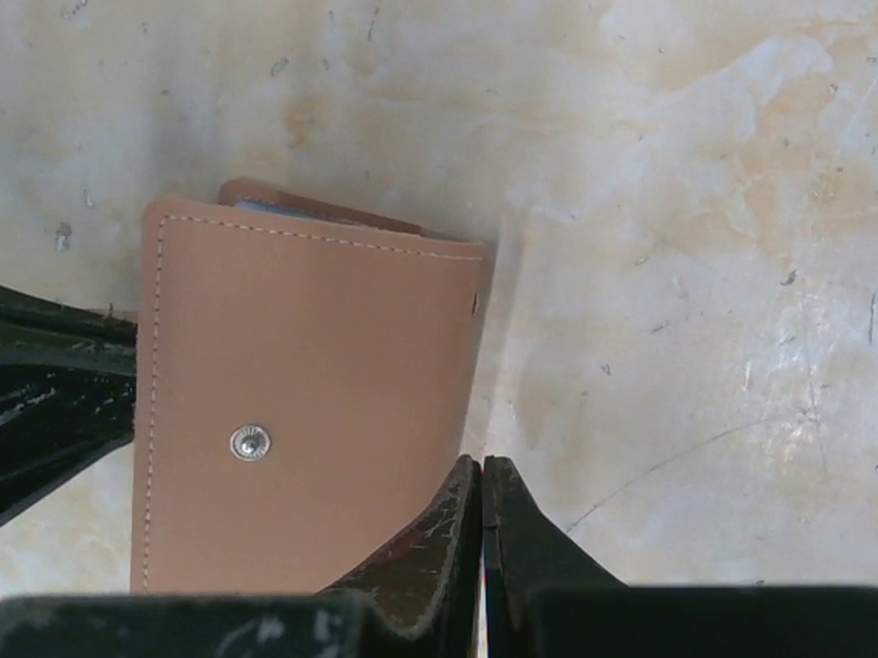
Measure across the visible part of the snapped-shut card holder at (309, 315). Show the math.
True span ≈ 7.8 cm
Edge pixels: (138, 383), (468, 398)
Apparent span = √((468 − 138)² + (398 − 383)²) = 330 px
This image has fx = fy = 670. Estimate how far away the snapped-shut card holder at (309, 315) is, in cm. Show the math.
Depth = focal length × true span ÷ apparent span = 670 × 7.8 ÷ 330 = 15.8 cm
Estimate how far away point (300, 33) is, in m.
0.175
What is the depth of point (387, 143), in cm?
17.6
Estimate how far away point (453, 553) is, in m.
0.090
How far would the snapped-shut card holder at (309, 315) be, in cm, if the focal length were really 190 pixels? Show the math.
Depth = focal length × true span ÷ apparent span = 190 × 7.8 ÷ 330 = 4.5 cm
